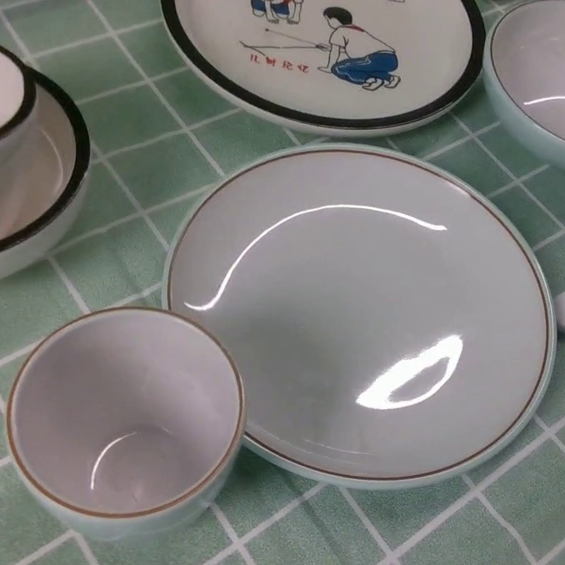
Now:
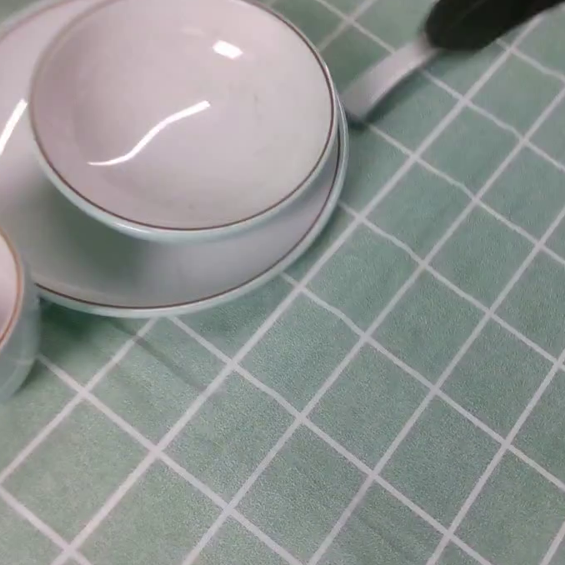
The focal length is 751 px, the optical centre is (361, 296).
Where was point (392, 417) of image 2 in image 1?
out of view
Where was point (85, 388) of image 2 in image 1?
[240, 540]
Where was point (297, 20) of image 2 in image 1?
[517, 220]
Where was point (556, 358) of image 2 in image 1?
out of view
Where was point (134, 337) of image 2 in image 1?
[300, 497]
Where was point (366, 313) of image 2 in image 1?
[542, 540]
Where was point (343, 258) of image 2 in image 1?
[526, 471]
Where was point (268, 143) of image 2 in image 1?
[474, 333]
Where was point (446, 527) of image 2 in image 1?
out of view
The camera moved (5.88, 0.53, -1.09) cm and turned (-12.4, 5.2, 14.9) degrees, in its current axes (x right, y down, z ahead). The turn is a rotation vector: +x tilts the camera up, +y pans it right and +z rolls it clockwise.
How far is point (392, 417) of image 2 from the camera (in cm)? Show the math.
In image 1: out of view, so can't triangulate
Estimated depth ~ 33.3 cm
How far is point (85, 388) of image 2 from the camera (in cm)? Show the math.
In image 1: (240, 540)
Lens distortion: small
Without the rotation = (240, 540) rotated by (12.4, -5.2, -14.9) degrees = (222, 404)
Parallax in x = 222 - 85 = 137 px
Pixels from centre = 222 - 361 = -139 px
Depth = (focal length * move right - pixels from centre * move ahead) / parallax = (751 * 5.88 - (-139) * (-1.09)) / 137 = (4415.88 - 151.51) / 137 = 4264.37 / 137 = 31.1 cm
